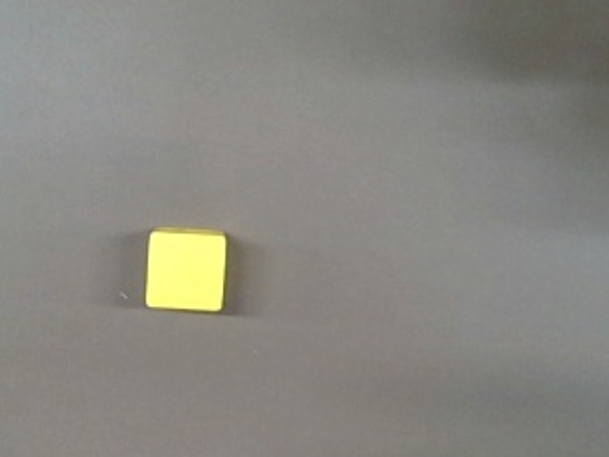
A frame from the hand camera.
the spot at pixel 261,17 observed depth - 0.565 m
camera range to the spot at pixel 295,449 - 0.585 m
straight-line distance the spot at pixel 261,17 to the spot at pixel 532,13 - 0.183 m
